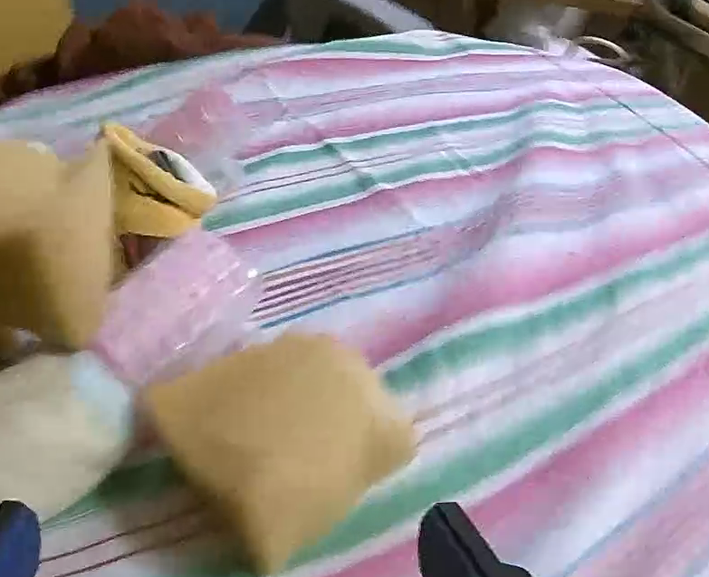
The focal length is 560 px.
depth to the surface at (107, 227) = 6.6 inches
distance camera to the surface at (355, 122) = 15.1 inches
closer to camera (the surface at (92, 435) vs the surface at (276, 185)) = The surface at (92, 435)
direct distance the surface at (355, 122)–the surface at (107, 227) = 9.8 inches
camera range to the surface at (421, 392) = 8.3 inches
